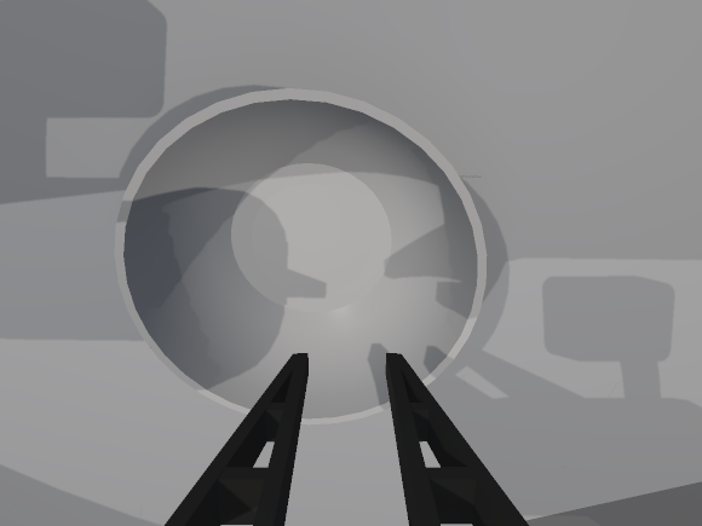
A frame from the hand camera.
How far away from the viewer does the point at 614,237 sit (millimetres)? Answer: Estimated at 188 mm.
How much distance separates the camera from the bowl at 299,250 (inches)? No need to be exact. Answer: 7 in or so.
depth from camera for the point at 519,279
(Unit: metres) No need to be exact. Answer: The camera is 0.20 m from the point at 519,279.
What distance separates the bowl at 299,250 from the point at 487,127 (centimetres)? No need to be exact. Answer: It's about 9 cm.
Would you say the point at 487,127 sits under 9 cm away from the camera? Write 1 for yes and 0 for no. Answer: 0
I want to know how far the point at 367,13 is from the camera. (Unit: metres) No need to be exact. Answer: The depth is 0.16 m.
